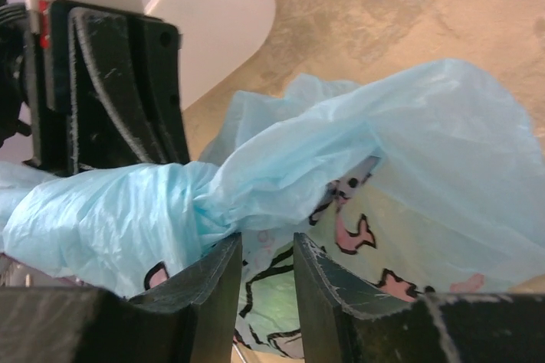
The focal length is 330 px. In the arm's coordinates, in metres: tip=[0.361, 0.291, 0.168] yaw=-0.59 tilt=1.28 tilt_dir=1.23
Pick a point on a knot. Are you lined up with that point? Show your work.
Knot: at (199, 198)
Where the gripper would land if lowered vertically: (265, 242)
Gap right in the image: about -0.003 m
Gap up in the image: about 0.012 m
Image right, in the arm's axes = (cos(yaw), sin(yaw)) = (cos(-0.59), sin(-0.59)) = (0.831, -0.556)
Image up, in the arm's axes = (-sin(yaw), cos(yaw)) = (0.556, 0.831)
Move = gap right * image right + gap up * image up = -0.003 * (0.831, -0.556) + 0.012 * (0.556, 0.831) = (0.004, 0.012) m
New position = tip + move = (0.361, 0.291) + (0.004, 0.012) = (0.365, 0.303) m
Length of the move = sqrt(0.004^2 + 0.012^2) = 0.013 m
Lined up (within 0.02 m)? 0.013 < 0.02, so yes
